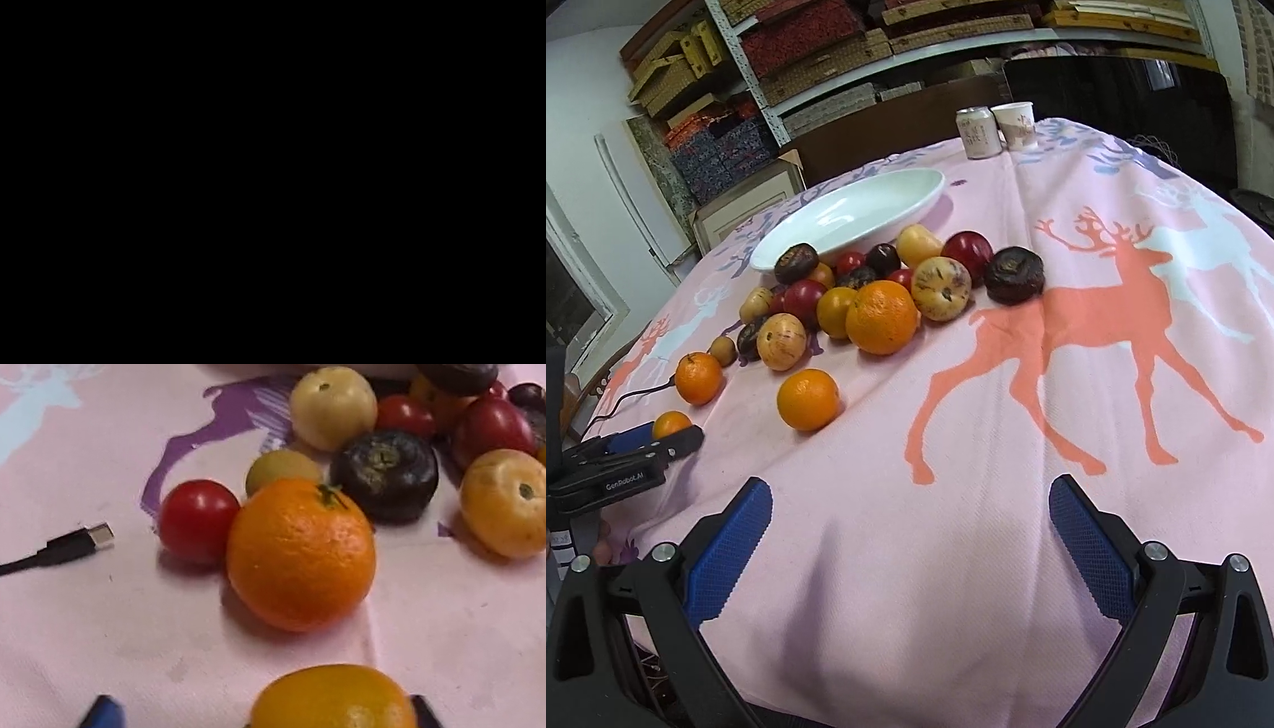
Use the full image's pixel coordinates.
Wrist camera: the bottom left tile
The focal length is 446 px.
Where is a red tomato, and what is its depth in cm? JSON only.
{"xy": [199, 521], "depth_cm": 13.6}
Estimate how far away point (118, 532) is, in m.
0.164
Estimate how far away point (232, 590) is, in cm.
14.9
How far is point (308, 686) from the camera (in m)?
0.099
